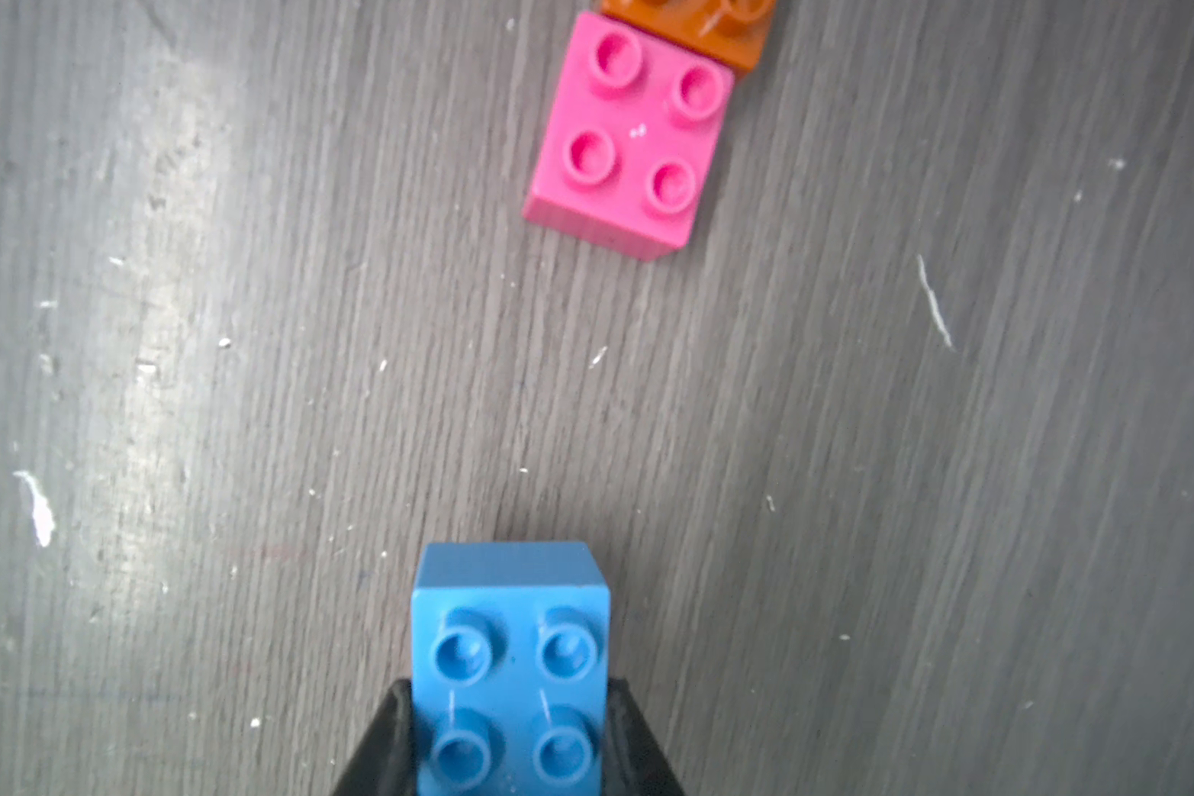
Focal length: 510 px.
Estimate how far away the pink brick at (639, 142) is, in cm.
9.5
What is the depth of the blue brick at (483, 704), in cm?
7.7
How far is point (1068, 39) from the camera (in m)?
0.121
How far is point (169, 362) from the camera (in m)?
0.110
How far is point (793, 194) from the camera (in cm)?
11.9
